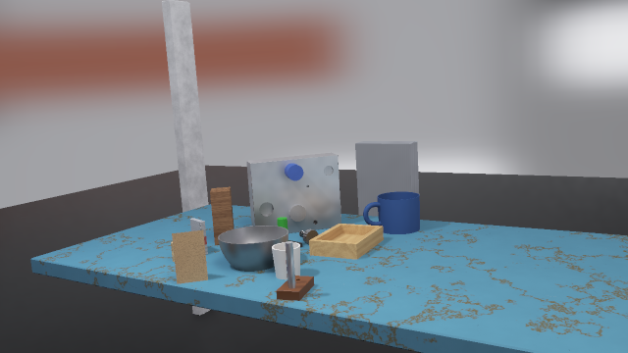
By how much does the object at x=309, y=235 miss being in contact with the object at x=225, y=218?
128 millimeters
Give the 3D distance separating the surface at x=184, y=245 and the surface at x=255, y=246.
110 millimeters
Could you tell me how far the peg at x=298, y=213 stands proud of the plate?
11 millimeters
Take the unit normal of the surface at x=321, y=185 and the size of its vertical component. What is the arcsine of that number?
0°
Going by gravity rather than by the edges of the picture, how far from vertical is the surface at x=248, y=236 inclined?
16°
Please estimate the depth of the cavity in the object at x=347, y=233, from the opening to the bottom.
18 millimeters
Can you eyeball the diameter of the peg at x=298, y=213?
34 millimeters
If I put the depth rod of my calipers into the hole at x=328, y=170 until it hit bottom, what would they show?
6 millimeters
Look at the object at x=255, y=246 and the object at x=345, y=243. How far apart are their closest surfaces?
41 millimeters
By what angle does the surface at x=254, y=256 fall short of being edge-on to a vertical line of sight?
20°
